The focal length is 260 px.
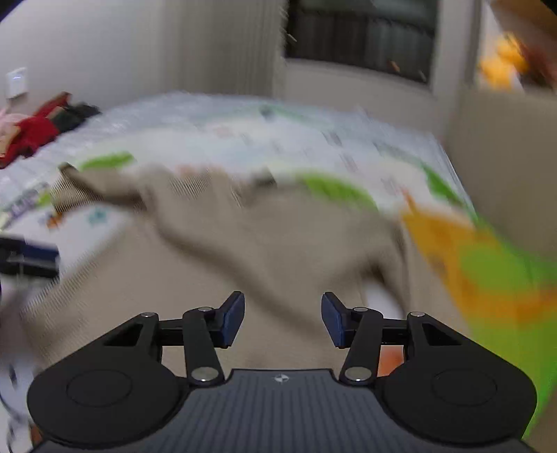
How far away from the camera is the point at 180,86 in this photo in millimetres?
1754

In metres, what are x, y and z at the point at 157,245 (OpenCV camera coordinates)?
(-0.150, 0.009, 0.285)

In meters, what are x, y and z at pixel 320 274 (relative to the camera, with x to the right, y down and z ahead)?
(0.039, 0.038, 0.269)

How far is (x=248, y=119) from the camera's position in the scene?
81.3 centimetres

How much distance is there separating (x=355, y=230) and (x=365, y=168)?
273 mm

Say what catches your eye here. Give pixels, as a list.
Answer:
- white wall plate (15,81)

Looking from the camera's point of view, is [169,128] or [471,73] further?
[471,73]

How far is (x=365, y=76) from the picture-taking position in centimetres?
167.0

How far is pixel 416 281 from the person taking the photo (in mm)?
241

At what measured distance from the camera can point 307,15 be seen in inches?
63.54

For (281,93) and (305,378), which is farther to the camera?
(281,93)

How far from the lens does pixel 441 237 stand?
360 mm

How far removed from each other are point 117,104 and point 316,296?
1875 millimetres

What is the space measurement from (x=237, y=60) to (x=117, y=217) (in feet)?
7.058

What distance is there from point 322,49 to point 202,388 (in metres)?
2.367

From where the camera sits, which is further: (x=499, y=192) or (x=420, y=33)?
(x=420, y=33)

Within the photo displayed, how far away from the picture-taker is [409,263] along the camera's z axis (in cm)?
25.6

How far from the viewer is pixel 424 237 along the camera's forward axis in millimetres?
361
